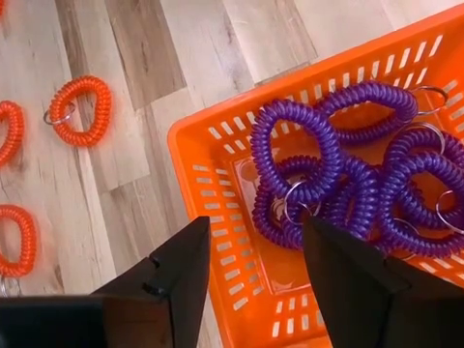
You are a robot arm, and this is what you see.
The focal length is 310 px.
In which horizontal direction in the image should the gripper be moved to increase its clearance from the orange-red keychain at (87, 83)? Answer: right
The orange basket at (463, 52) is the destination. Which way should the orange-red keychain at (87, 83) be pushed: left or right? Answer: right
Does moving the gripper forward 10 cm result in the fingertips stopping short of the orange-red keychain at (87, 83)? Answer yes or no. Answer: yes
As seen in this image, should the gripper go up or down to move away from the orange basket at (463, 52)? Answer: down
